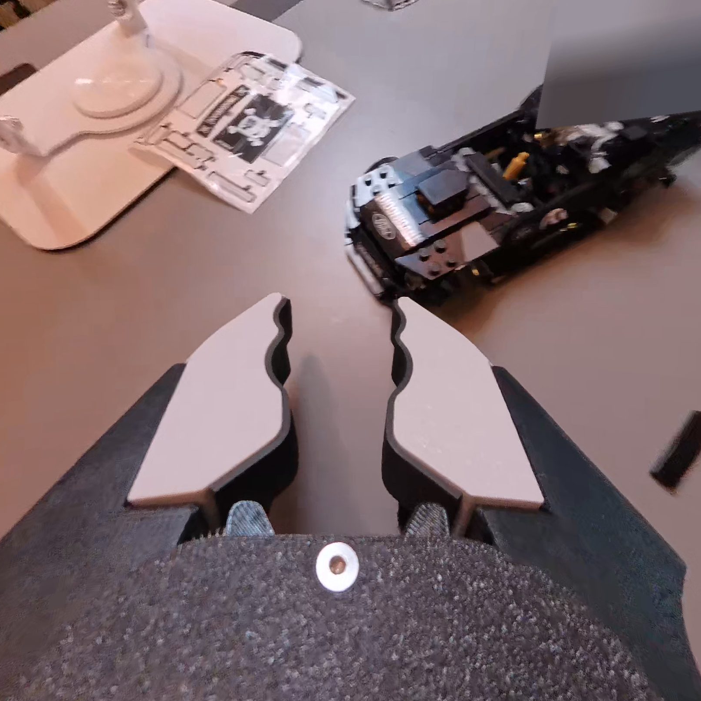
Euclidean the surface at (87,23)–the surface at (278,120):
23.1 cm.
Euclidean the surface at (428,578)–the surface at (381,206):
13.8 cm.
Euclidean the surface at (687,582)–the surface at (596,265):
12.5 cm.
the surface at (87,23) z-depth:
27.4 cm.
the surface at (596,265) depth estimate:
16.6 cm.
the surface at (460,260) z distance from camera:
14.2 cm.
